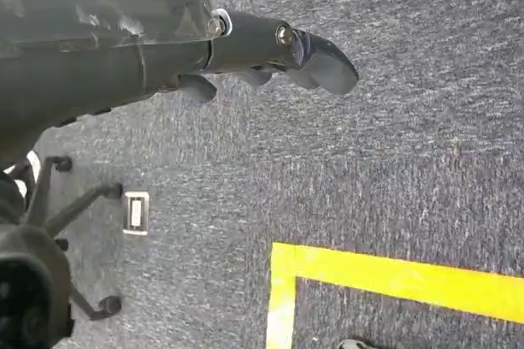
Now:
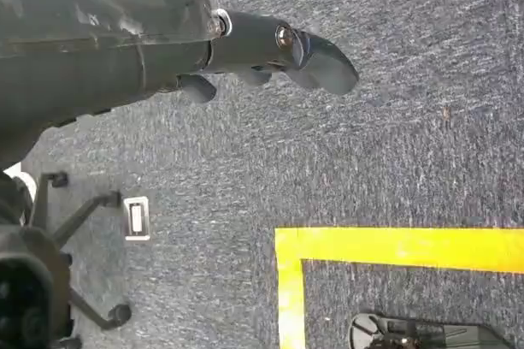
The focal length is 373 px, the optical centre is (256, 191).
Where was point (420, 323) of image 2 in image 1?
out of view
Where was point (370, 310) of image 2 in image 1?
[358, 337]
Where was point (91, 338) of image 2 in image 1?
[79, 324]
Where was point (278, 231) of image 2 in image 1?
[275, 245]
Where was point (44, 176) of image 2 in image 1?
[49, 159]
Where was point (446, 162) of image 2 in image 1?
[451, 201]
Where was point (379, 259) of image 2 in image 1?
[373, 288]
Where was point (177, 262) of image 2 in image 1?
[172, 261]
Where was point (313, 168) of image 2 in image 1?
[317, 187]
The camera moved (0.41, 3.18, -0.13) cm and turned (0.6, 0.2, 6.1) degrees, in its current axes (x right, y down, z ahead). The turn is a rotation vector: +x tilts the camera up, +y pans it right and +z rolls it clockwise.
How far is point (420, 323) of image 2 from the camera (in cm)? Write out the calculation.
In image 1: out of view, so can't triangulate
Estimated depth ≈ 54.8 cm
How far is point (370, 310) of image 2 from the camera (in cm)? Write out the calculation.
In image 1: (358, 337)
Lens distortion: small
With the camera's turn undone = (358, 337) rotated by (-0.6, -0.2, -6.1) degrees = (372, 330)
Disparity in y = 330 - 310 = 20 px
Pixels from centre = 330 - 191 = 139 px
Depth = (focal length · move down - pixels from centre · move ahead) / disparity = (373 · 3.18 - 139 · (-0.13)) / 20 = (1186.14 - (-18.07)) / 20 = 1204.21 / 20 = 60.2 cm
